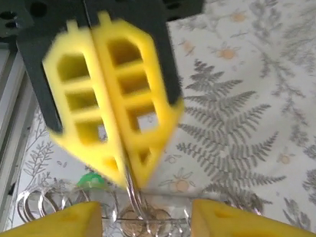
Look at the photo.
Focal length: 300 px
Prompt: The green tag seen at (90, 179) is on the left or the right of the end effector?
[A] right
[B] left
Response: [B] left

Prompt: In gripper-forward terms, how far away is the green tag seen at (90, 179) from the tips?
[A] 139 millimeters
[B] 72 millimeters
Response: [A] 139 millimeters

